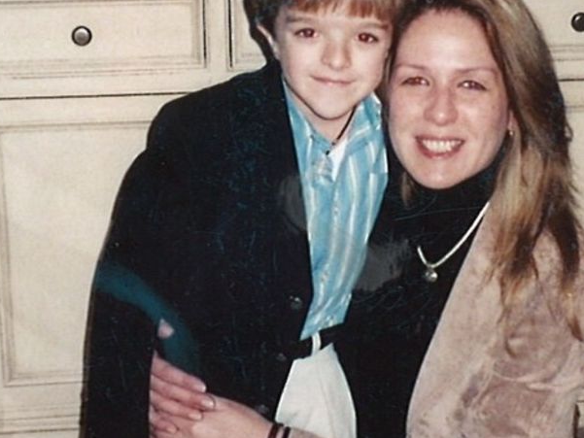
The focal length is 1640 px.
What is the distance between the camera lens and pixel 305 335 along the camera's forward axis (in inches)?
87.3

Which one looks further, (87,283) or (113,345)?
(87,283)

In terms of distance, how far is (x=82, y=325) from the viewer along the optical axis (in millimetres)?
2934

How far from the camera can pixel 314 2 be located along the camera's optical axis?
2.12 metres

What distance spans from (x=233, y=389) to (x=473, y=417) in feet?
1.34

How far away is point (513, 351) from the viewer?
1.91 metres

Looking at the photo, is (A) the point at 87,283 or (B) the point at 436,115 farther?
(A) the point at 87,283

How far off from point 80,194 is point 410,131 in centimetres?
94

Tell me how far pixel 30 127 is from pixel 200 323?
0.69 metres

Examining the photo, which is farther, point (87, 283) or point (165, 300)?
point (87, 283)

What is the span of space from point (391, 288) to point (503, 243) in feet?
0.59

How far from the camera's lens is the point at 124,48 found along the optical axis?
2.75m

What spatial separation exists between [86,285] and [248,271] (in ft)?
2.51

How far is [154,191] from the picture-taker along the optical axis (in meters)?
2.26

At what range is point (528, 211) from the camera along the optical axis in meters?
1.96

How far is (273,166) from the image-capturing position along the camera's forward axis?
2.19m

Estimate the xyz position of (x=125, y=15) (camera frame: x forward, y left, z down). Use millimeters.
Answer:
(2730, 276, -339)

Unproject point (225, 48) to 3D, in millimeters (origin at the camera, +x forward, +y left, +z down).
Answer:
(2761, 111, -288)

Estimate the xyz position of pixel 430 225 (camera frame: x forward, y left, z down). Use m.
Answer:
(2.05, -0.17, 0.01)

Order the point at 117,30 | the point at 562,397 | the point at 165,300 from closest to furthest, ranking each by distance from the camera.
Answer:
the point at 562,397, the point at 165,300, the point at 117,30

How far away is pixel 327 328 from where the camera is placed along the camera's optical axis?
7.34ft

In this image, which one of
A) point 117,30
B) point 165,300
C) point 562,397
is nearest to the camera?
point 562,397

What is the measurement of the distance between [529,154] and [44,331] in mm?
1240
